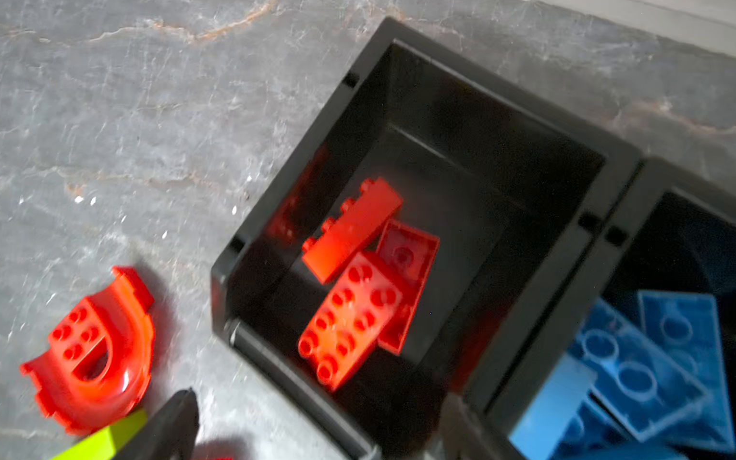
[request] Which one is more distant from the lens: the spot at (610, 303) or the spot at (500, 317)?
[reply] the spot at (610, 303)
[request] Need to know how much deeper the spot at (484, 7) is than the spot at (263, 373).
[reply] 7.1 cm
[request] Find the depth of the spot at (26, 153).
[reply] 23.9 cm
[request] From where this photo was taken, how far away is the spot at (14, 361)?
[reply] 21.4 cm
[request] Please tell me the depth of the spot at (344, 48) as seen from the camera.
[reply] 24.0 cm
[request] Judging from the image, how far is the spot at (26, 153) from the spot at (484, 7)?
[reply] 38.8 cm
